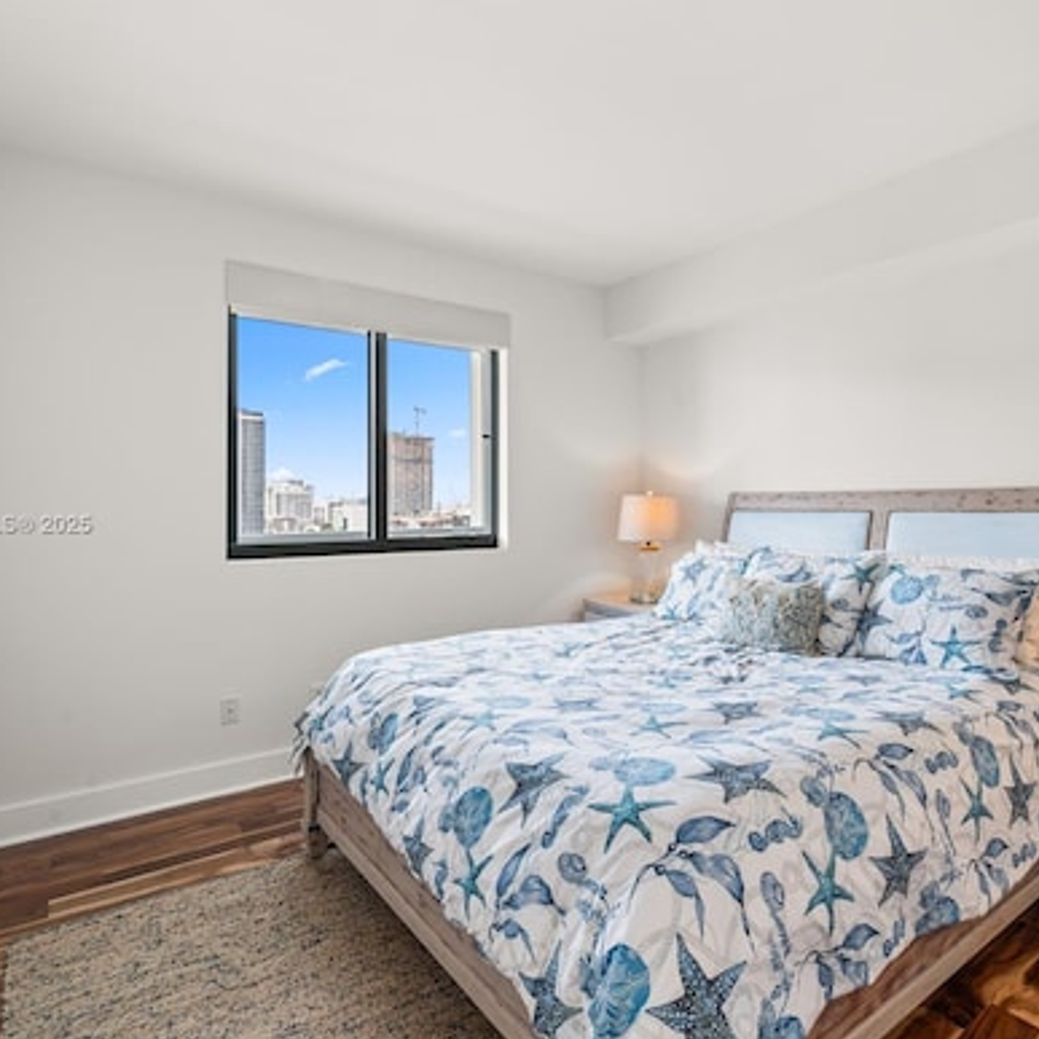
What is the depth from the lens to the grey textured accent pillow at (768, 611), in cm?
274.5
